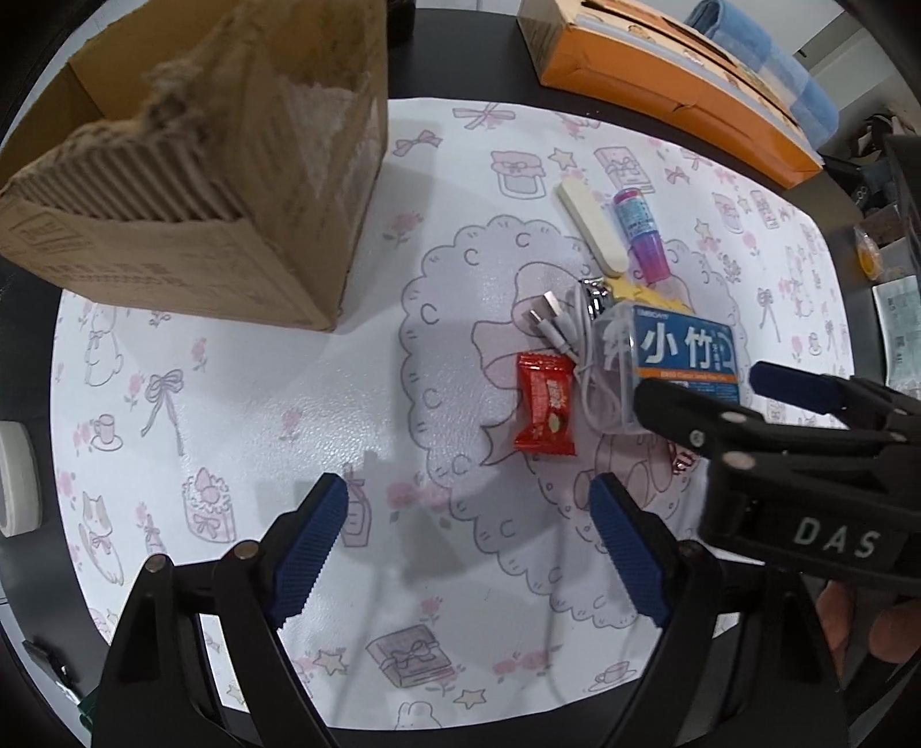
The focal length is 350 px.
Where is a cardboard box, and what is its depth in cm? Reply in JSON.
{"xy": [209, 183], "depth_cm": 3.8}
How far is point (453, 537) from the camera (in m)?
0.152
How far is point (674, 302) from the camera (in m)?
0.174
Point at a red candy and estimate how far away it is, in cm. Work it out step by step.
Position in the image: (545, 377)
Edges: (544, 453), (548, 355)
Span in the image = √((548 − 544)² + (453 − 355)²) = 98 px
Real span ≈ 4.6 cm
Depth = focal length × real span / span in the image = 350 × 4.6 / 98 = 16.4 cm
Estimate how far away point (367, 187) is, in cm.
13.5
